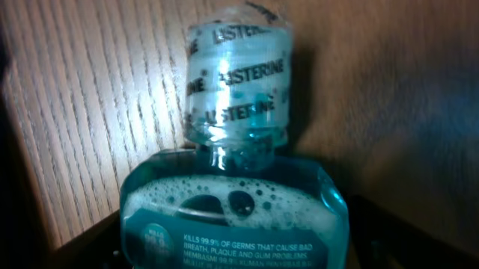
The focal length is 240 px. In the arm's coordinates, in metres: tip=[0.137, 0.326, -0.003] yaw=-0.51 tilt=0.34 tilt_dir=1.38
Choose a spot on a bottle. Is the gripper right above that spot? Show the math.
Bottle: at (230, 206)
Where the gripper would land: (239, 211)
Offset right in the image: about 0.002 m
Offset up in the image: about 0.019 m
Image right, in the arm's axes = (cos(yaw), sin(yaw)) = (cos(-0.51), sin(-0.51)) = (0.873, -0.488)
Image up, in the arm's axes = (-sin(yaw), cos(yaw)) = (0.488, 0.873)
Move = offset right * image right + offset up * image up = 0.002 * (0.873, -0.488) + 0.019 * (0.488, 0.873) = (0.011, 0.016) m
New position = tip + move = (0.137, 0.326) + (0.011, 0.016) = (0.148, 0.342) m
Distance to move = sqrt(0.011^2 + 0.016^2) = 0.019 m
Lined up (within 0.02 m)? 0.019 < 0.02, so yes
